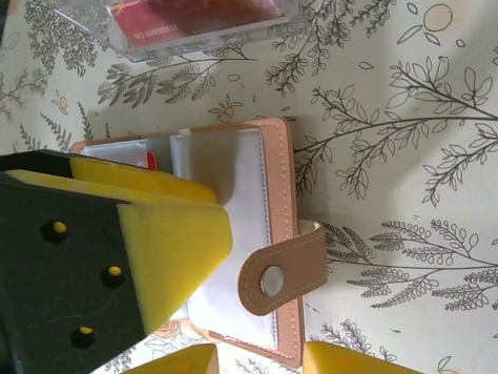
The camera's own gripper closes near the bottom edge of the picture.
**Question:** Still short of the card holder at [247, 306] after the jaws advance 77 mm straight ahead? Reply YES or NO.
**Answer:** NO

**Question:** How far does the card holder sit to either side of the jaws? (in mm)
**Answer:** 4 to the left

